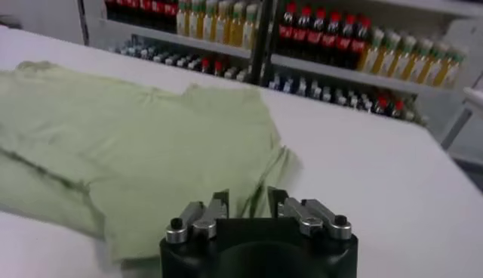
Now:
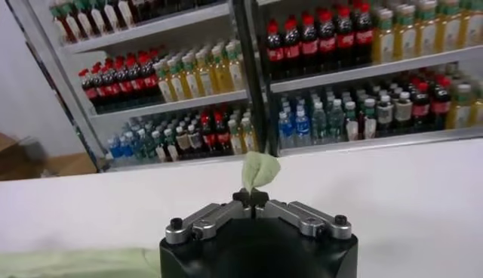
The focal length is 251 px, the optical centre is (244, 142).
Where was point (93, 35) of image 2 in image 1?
out of view
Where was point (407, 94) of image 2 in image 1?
[371, 105]
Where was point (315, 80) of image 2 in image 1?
[308, 66]
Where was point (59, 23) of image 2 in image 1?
out of view
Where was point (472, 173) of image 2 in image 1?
[377, 130]
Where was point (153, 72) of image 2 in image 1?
[176, 3]
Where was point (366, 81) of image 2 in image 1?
[346, 85]
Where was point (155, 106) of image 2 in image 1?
[165, 33]
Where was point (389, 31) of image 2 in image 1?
[376, 49]
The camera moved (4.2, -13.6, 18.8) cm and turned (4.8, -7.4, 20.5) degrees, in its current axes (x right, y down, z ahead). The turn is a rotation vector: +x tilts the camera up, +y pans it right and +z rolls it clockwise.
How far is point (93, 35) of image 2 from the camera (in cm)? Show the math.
Same point in image 1: out of view, so can't triangulate
Depth ≈ 118.9 cm
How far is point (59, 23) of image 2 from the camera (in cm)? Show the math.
Same point in image 1: out of view, so can't triangulate
Depth ≈ 118.3 cm
